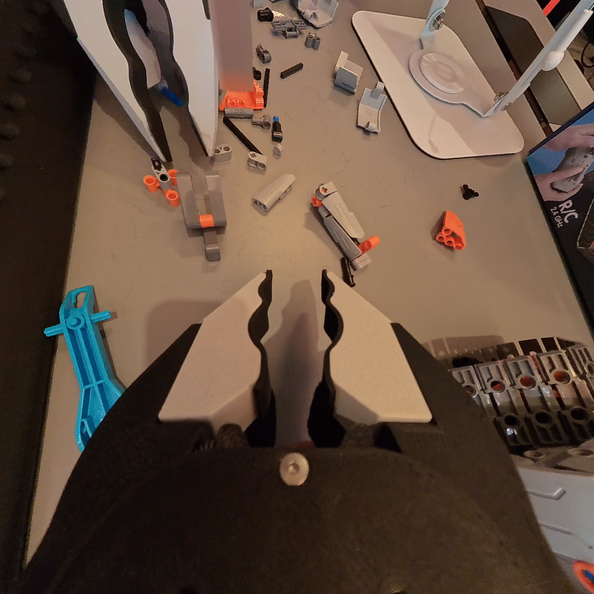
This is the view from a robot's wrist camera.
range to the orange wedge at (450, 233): 21.3 cm
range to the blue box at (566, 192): 25.5 cm
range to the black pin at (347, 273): 18.6 cm
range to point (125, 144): 18.0 cm
